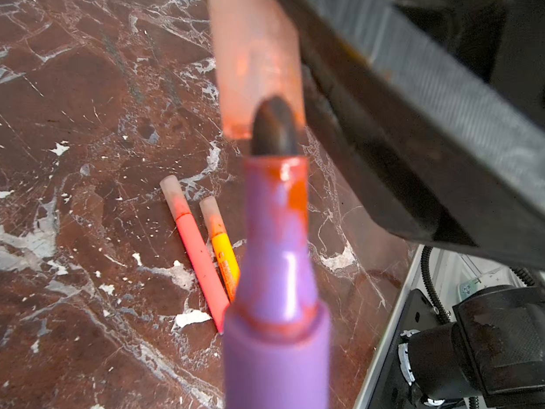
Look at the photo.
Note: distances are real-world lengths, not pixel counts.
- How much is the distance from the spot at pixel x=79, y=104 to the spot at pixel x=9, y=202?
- It's about 103 millimetres.
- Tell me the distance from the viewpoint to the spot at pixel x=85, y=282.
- Its depth is about 196 millimetres.
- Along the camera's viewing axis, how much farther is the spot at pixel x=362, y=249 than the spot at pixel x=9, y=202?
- The spot at pixel x=362, y=249 is 186 millimetres farther back.
